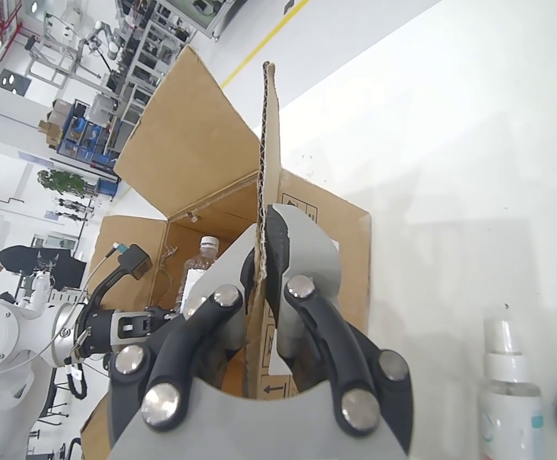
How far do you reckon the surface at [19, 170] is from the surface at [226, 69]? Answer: ~18.4ft
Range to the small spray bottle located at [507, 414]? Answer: ~0.6ft
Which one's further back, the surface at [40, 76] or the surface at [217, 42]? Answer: The surface at [40, 76]
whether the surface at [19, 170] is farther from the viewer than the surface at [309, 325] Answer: Yep
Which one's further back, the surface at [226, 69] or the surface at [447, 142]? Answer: The surface at [226, 69]
